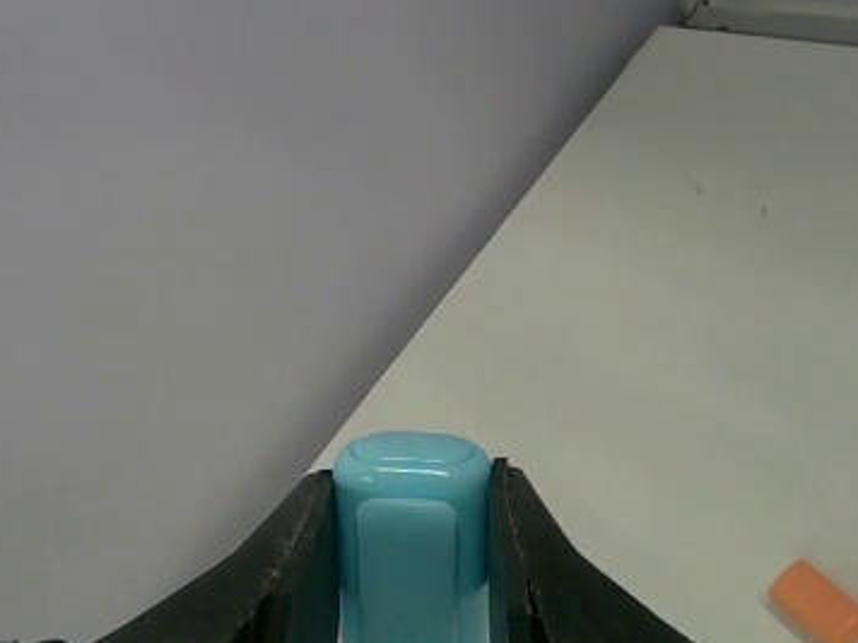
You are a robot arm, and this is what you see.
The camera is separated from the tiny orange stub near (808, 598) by 41.2 centimeters.
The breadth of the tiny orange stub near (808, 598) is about 2.5 centimeters.
